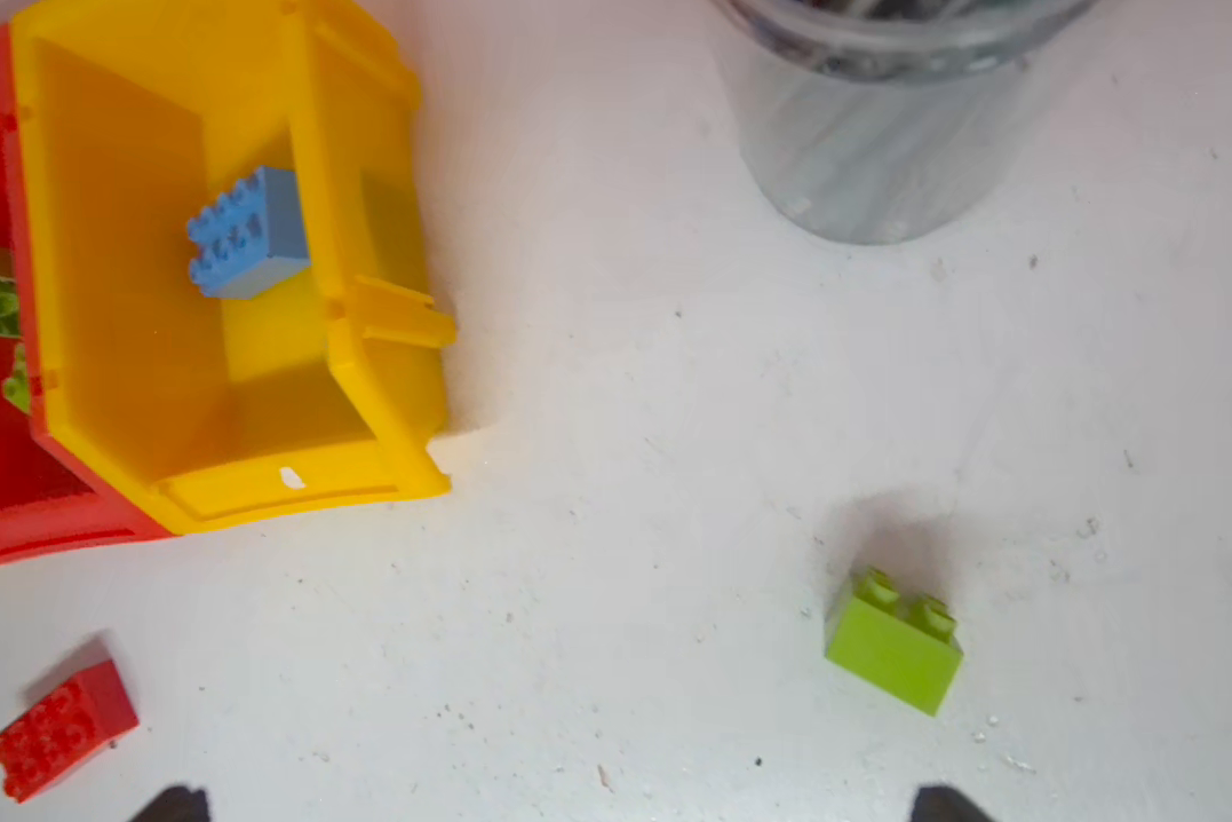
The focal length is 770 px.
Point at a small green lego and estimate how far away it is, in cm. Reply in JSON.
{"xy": [893, 643], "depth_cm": 21.6}
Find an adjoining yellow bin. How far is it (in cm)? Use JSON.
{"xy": [207, 66], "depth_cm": 29.8}
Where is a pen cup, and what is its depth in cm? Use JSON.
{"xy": [810, 71], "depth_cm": 12.9}
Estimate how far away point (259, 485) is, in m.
0.275
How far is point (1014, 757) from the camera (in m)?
0.233
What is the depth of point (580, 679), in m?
0.280
